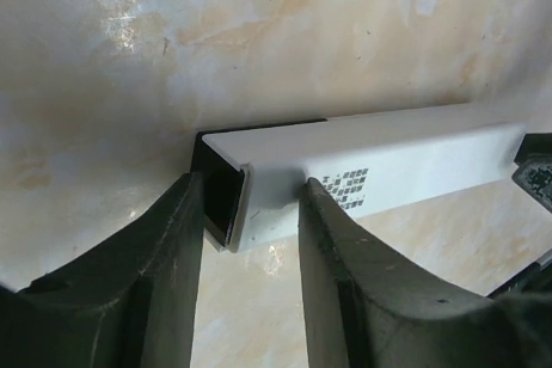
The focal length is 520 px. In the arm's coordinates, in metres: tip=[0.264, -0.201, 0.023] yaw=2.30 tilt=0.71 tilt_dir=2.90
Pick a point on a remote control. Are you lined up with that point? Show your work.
Remote control: pixel (412, 158)
Spot straight below the gripper: (246, 191)
Offset right in the image ≈ 0.065 m
Offset up in the image ≈ -0.007 m, ignoring height (the point only appears above the landing spot because of the viewpoint)
Image right, in the arm's axes = (cos(yaw), sin(yaw)) = (cos(2.30), sin(2.30)) = (-0.666, 0.746)
Image up, in the arm's axes = (-sin(yaw), cos(yaw)) = (-0.746, -0.666)
Move = offset right * image right + offset up * image up = 0.065 * (-0.666, 0.746) + (-0.007) * (-0.746, -0.666) = (-0.038, 0.053) m
Goal = tip + move = (0.264, -0.201) + (-0.038, 0.053) = (0.226, -0.148) m
Length of the move = sqrt((-0.038)^2 + 0.053^2) = 0.065 m
Lined up (within 0.02 m)? 0.065 >= 0.02, so no
